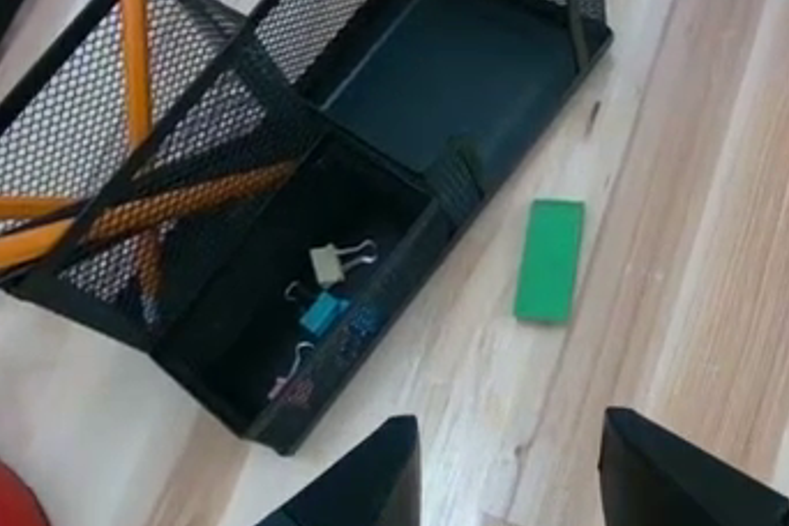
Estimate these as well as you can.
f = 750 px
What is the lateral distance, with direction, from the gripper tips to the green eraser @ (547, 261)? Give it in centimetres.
right by 2.5 centimetres
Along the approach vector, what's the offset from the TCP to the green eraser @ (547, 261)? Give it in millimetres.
164 millimetres
